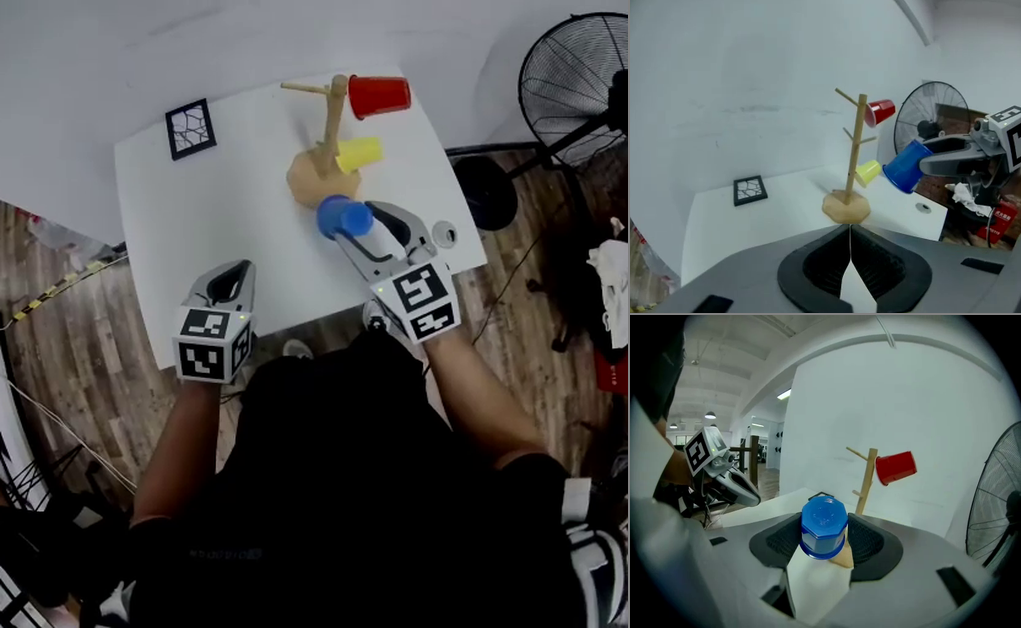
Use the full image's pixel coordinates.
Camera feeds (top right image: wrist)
foreground pick, the tree near (853,159) vs pixel (849,56): The tree near (853,159)
Euclidean distance the tree near (853,159) to pixel (951,194): 171.1 cm
camera-to-pixel (794,225) distance: 31.3 cm
pixel (951,194) depth: 106.1 cm
pixel (803,113) to pixel (764,67) dist: 24.2 cm
pixel (834,190) distance from lens: 47.1 cm
line length pixel (849,56) to pixel (776,176): 70.0 cm
pixel (776,176) depth: 55.4 cm
